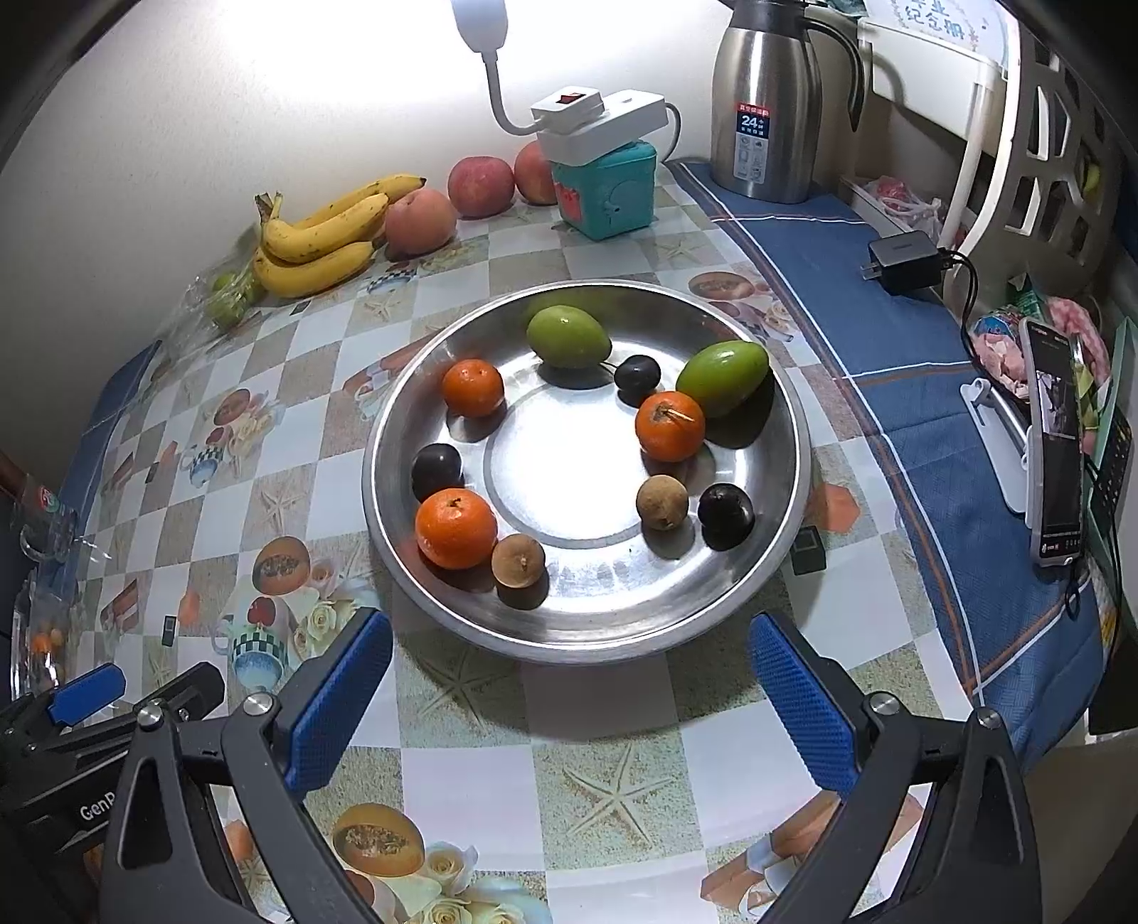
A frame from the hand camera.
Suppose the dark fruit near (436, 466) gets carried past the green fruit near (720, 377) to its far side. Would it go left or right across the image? right
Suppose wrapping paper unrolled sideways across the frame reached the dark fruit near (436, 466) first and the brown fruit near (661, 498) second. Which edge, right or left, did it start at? left
